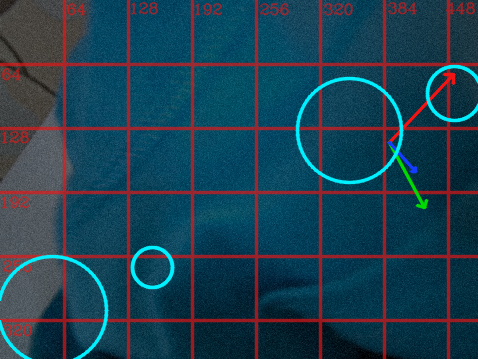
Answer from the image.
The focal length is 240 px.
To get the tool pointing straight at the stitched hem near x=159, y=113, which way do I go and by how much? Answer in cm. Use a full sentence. Aiming the tool tip at the stitched hem near x=159, y=113 without moving forward requires 2.4 centimeters left and 8.0 centimeters up.
